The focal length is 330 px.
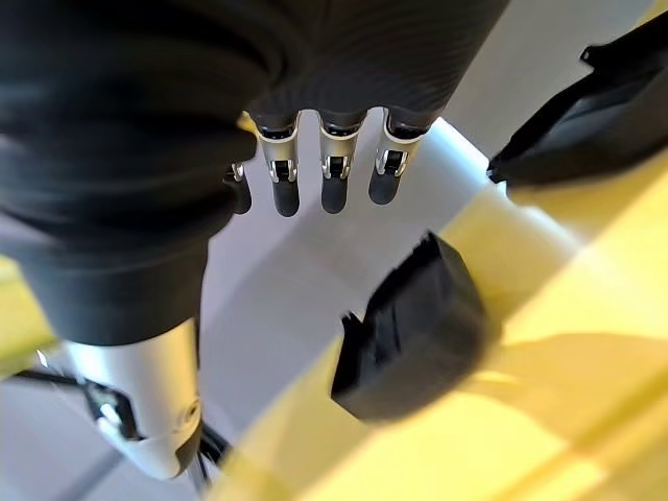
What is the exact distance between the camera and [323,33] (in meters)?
0.063

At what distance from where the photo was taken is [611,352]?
0.470ft

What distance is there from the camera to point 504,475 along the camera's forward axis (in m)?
0.148

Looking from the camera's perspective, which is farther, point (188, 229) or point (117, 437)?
point (117, 437)

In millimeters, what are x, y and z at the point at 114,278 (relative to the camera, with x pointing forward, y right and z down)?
(64, -39, 2)

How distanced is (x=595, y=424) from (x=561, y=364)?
0.030m

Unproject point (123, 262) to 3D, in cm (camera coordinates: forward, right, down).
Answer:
(6.1, -3.6, -0.1)

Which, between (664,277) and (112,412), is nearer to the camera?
(112,412)

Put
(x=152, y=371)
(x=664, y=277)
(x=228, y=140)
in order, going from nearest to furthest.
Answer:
(x=228, y=140) → (x=152, y=371) → (x=664, y=277)

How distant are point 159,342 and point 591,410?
167 mm

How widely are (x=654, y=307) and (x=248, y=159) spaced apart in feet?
0.590

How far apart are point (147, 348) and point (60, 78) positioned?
0.185ft

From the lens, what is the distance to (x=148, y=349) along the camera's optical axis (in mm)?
78

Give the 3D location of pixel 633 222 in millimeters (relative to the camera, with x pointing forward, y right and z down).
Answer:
(177, 170, -24)

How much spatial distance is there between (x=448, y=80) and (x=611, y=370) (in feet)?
0.462

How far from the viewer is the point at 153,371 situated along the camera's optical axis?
82 millimetres

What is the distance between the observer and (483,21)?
0.230ft

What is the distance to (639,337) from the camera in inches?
5.45

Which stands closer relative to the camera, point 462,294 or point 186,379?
point 186,379

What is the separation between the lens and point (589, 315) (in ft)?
0.526

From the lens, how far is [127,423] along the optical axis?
8.8cm

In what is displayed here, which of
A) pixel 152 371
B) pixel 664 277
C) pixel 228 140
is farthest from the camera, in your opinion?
pixel 664 277

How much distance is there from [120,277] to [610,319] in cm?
19.5
